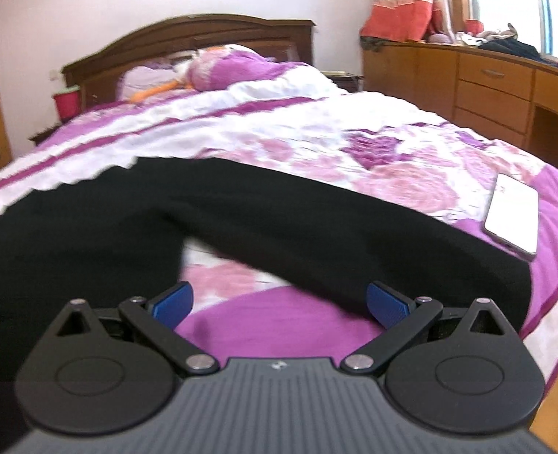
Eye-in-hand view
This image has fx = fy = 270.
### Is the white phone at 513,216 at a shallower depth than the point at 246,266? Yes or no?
No.

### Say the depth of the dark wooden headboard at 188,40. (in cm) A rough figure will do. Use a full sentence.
Relative to the camera, the dark wooden headboard at 188,40 sits at a depth of 168 centimeters.

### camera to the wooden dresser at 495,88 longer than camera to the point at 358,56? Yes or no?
No.

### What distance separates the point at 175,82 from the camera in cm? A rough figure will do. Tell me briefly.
The depth of the point at 175,82 is 141 centimeters.

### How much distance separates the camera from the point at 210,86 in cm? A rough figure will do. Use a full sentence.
Measured from the camera, the point at 210,86 is 103 centimeters away.

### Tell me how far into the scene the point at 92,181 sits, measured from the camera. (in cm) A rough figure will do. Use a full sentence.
The distance from the camera to the point at 92,181 is 36 centimeters.

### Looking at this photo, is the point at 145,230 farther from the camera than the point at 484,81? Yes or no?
No.

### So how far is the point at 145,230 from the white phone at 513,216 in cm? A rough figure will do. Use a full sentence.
Between the point at 145,230 and the white phone at 513,216, the distance is 41 centimeters.

